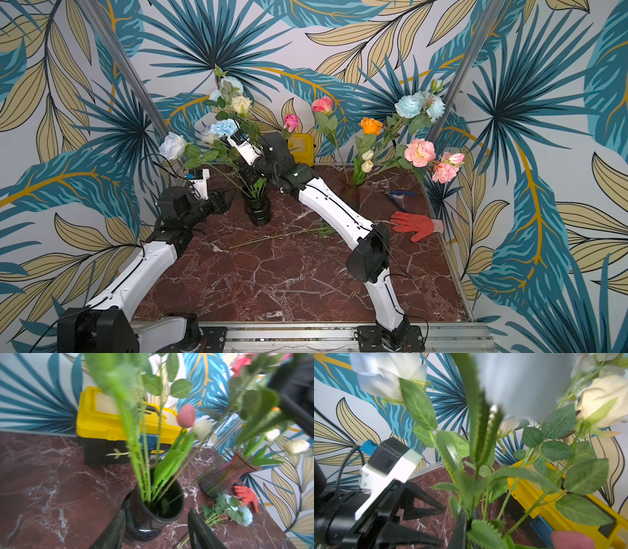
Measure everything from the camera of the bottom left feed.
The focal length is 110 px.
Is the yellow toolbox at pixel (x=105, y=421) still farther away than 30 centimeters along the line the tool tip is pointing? No
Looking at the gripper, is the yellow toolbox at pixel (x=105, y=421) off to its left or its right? left
